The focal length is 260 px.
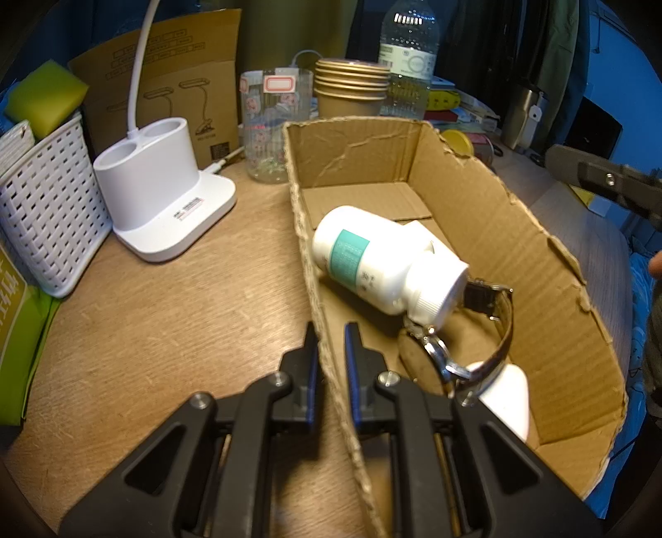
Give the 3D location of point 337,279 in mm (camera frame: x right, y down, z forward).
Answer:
(4, 7, 134)

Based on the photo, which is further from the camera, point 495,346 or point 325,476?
point 495,346

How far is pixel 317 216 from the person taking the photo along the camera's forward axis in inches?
7.57

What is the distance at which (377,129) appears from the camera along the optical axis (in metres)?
0.189

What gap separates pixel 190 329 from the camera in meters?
0.128

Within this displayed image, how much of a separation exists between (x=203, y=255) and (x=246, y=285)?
43mm

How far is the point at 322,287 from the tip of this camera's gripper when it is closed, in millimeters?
31

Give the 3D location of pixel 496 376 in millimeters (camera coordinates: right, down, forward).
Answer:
(78, 52, 92)

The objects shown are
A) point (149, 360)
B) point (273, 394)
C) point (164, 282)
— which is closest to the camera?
point (273, 394)

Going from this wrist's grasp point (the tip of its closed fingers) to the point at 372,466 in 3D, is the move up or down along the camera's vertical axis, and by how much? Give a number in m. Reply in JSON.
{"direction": "down", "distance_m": 0.058}

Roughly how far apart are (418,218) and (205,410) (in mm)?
192

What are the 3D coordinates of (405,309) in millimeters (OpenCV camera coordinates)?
(34, 19, 109)

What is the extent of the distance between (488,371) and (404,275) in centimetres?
5.6

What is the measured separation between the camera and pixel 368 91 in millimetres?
186

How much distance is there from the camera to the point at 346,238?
0.401 feet

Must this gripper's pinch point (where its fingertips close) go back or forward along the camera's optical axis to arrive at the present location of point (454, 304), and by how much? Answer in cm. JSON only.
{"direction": "back", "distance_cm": 2.1}

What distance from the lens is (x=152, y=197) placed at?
15.7 cm

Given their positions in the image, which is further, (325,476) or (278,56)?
(278,56)

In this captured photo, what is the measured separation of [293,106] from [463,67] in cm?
56.1

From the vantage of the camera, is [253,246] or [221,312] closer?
[221,312]

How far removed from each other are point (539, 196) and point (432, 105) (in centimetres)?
23.3

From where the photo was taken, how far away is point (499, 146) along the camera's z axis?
39.7 cm

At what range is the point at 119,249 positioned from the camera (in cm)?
15.7

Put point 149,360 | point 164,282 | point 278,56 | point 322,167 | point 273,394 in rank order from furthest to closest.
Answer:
point 278,56
point 322,167
point 164,282
point 149,360
point 273,394

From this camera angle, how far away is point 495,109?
0.436m

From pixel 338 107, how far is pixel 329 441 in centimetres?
24.9

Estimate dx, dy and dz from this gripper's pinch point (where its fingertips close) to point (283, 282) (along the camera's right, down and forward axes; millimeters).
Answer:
(-28, -25, 25)
